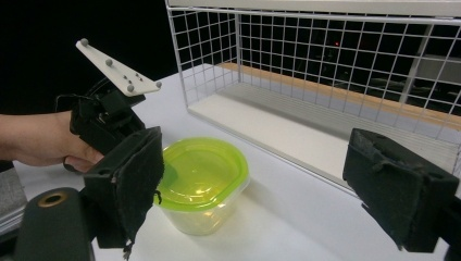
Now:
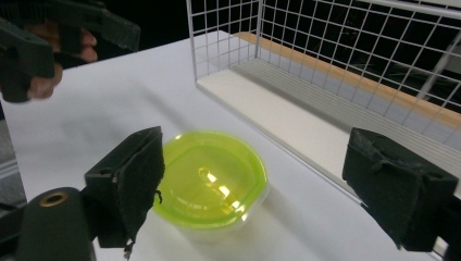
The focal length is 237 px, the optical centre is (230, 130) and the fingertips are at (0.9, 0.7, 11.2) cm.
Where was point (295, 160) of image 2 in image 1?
[282, 162]
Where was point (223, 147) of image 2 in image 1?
[212, 150]
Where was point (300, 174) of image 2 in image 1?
[288, 173]
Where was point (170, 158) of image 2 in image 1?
[167, 160]
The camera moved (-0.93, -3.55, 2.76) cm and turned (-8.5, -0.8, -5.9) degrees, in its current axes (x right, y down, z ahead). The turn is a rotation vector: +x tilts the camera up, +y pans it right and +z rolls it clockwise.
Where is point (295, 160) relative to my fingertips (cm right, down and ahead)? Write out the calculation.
In image 1: (282, 162)
Lens distortion: small
With the camera's turn undone = (282, 162) rotated by (8.5, 0.8, 5.9) degrees = (283, 132)
Disparity in y = 132 - 160 = -28 px
Pixels from centre = 132 - 130 = 2 px
Depth = (focal length × move down - pixels from centre × move ahead) / disparity = (237 × (-3.55) - 2 × 2.76) / (-28) = (-841.35 - 5.52) / (-28) = -846.87 / (-28) = 30.2 cm
Right of the camera = (x - centre x) × depth / focal length = (295 - 230) × 30.2 / 237 = 8.3 cm
Down from the camera = (y - centre y) × depth / focal length = (160 - 130) × 30.2 / 237 = 3.8 cm
From the fingertips = (right, down, depth) - fingertips = (8.3, 3.8, 30.2) - (0.9, 0.7, 11.2) = (7.4, 3.1, 19.0) cm
Between the fingers? no
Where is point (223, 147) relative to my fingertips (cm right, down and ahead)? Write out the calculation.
In image 1: (212, 150)
Lens distortion: small
With the camera's turn undone = (212, 150) rotated by (8.5, 0.8, 5.9) degrees = (215, 113)
Disparity in y = 113 - 147 = -34 px
Pixels from centre = 113 - 130 = -17 px
Depth = (focal length × move down - pixels from centre × move ahead) / disparity = (237 × (-3.55) - (-17) × 2.76) / (-34) = (-841.35 - (-46.92)) / (-34) = -794.43 / (-34) = 23.4 cm
Right of the camera = (x - centre x) × depth / focal length = (223 - 230) × 23.4 / 237 = -0.7 cm
Down from the camera = (y - centre y) × depth / focal length = (147 - 130) × 23.4 / 237 = 1.7 cm
From the fingertips = (right, down, depth) - fingertips = (-0.7, 1.7, 23.4) - (0.9, 0.7, 11.2) = (-1.6, 1.0, 12.2) cm
Between the fingers? no
